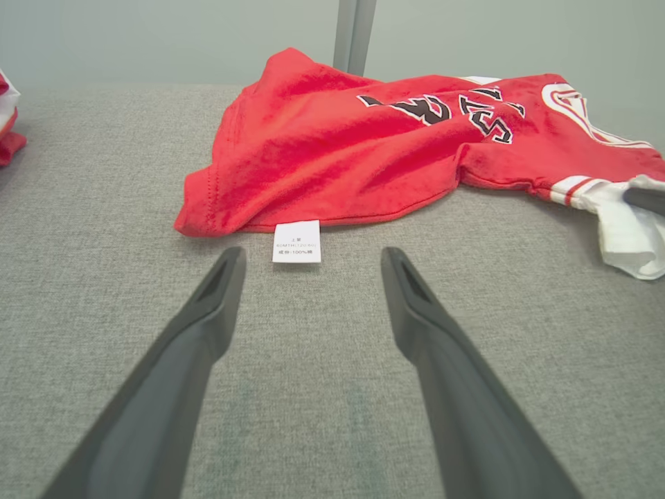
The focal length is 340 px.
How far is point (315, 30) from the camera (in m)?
0.638
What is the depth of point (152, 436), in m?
0.057
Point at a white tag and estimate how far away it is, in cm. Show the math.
Pixel: (295, 243)
Endpoints: (273, 243), (319, 241)
Size in the image = sqrt((319 - 273)^2 + (243 - 241)^2) = 46 px
Real size ≈ 2.5 cm
Distance = focal length * real size / size in the image = 340 * 2.5 / 46 = 18.5 cm
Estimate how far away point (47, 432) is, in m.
0.128
